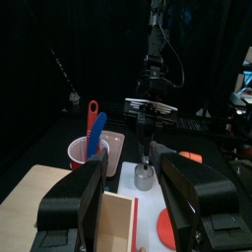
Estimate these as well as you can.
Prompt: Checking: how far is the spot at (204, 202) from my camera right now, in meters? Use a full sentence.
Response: Seen from the camera, the spot at (204, 202) lies at a depth of 0.062 m.

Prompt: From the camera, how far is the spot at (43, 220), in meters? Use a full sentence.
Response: The picture puts the spot at (43, 220) at a depth of 0.061 m.

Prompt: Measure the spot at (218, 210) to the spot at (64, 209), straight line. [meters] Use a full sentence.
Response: The segment joining the spot at (218, 210) and the spot at (64, 209) has a length of 0.062 m.

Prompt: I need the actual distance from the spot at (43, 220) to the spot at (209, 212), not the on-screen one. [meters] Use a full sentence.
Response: Measured point to point, the spot at (43, 220) and the spot at (209, 212) are 0.067 m apart.

